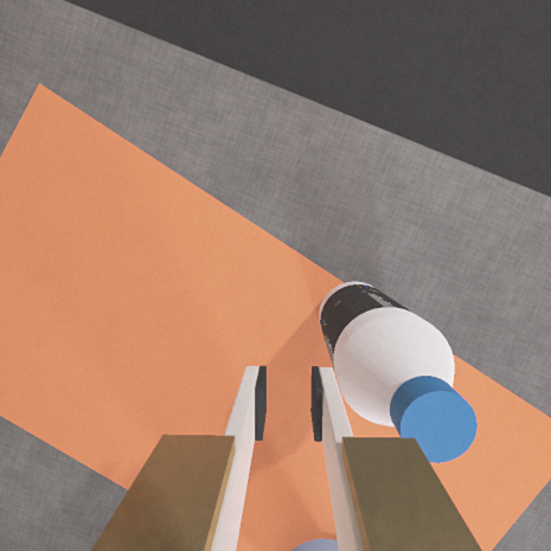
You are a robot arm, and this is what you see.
1. Can you tell me how I should move the hand, sideways, vertically and forward or back, to get to pixel x=184, y=236? Tell me briefly.
Should be 9.3 centimeters left, 4.8 centimeters up and 17.4 centimeters forward.
2. From the tips of the fingers, how far is it to the bottle located at x=396, y=370? Answer in a sentence.
It's 6.1 centimeters.
3. How far is pixel x=205, y=318 from where the fingertips are? Tell me briefly.
Around 19.1 centimeters to pixel x=205, y=318.
4. How far does pixel x=179, y=322 sit from the gripper fingertips? Tell me briefly.
Roughly 20.2 centimeters.
